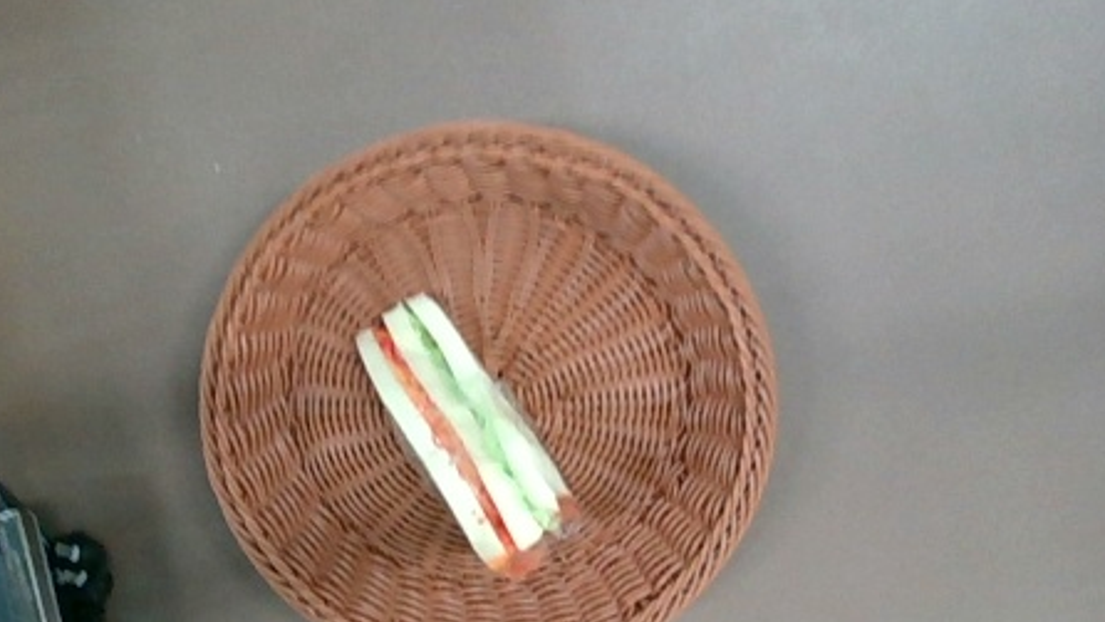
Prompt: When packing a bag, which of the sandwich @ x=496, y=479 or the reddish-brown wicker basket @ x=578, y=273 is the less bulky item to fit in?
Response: the sandwich

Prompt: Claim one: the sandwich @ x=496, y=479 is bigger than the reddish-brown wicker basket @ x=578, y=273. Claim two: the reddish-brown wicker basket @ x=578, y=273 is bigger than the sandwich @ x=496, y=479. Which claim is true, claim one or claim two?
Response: claim two

